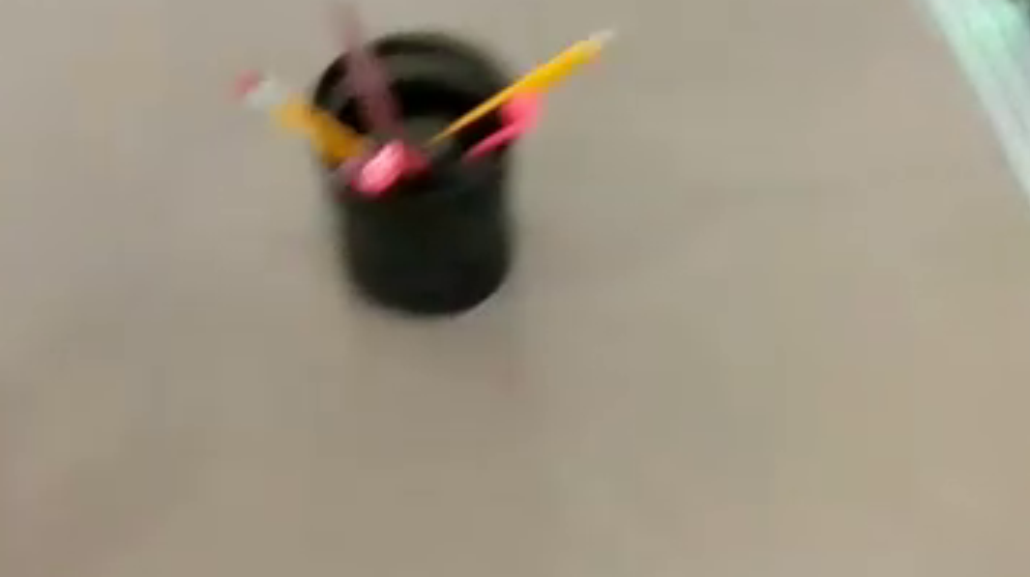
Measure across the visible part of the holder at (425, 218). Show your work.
Actual span ≈ 12.2 cm
Edges: (415, 314), (422, 33)
Span in the image = √((422 - 415)² + (314 - 33)²) = 281 px
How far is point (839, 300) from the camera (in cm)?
45.4
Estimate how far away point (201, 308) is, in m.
0.48
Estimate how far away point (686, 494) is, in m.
0.43
